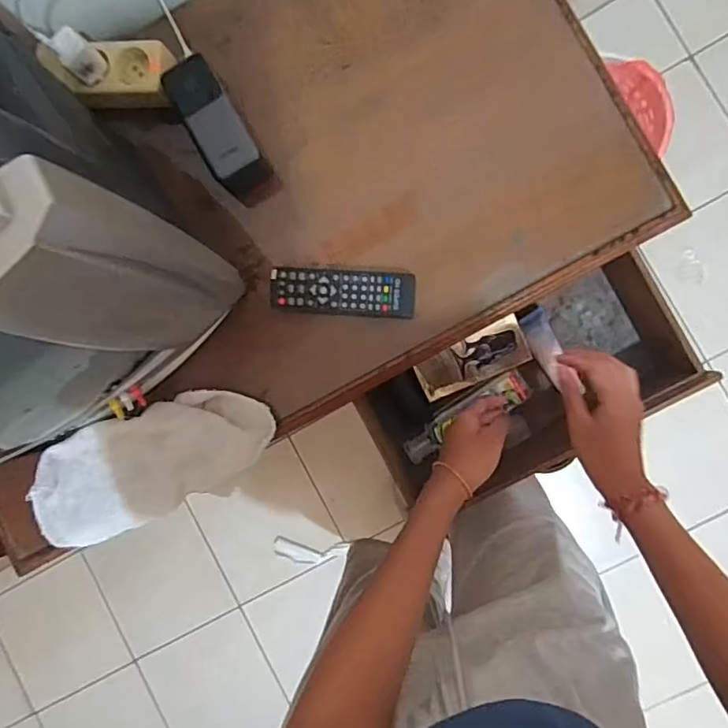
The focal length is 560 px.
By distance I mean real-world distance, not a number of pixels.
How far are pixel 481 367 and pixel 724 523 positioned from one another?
91.3 centimetres

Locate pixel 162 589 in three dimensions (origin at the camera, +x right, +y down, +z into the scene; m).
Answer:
(-0.556, 0.623, 1.542)

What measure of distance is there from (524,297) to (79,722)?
1581mm

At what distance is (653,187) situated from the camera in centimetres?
56.4

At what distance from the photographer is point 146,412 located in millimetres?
586

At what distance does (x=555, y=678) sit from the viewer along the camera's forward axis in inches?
17.33

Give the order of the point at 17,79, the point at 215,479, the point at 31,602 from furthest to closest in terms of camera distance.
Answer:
the point at 31,602, the point at 215,479, the point at 17,79

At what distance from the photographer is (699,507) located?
49.11 inches

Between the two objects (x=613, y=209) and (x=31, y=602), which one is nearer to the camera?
(x=613, y=209)

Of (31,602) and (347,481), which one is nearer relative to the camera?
(347,481)

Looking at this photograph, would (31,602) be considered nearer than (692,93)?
No

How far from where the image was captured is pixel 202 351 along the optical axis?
1.974 feet

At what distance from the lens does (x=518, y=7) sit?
0.576 meters

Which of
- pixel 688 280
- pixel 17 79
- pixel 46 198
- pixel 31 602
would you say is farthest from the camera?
pixel 31 602

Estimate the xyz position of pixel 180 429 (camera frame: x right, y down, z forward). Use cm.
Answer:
(-19.2, 6.8, 58.6)

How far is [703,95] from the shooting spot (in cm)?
125.8

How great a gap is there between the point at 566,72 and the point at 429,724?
60.7 cm

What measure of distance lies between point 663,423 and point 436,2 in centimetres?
104.4

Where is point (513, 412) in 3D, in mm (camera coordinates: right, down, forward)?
(189, 61, 709)

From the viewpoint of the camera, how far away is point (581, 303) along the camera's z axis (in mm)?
717

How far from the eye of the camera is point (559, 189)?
2.030 feet

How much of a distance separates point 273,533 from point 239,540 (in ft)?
0.276

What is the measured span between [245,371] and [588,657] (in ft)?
1.387
